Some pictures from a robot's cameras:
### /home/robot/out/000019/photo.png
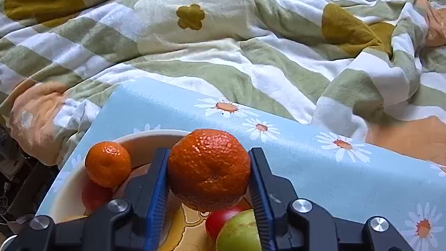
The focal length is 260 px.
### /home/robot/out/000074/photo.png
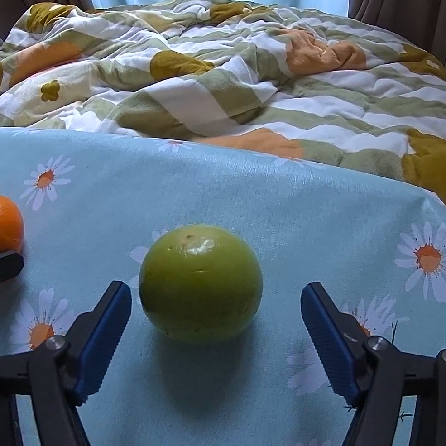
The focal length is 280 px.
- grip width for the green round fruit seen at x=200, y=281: 5.1 centimetres
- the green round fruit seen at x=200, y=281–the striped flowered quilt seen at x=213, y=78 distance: 42.1 centimetres
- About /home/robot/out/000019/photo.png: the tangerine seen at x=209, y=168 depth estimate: 9.9 centimetres
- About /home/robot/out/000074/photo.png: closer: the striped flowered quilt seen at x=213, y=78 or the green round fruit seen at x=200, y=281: The green round fruit
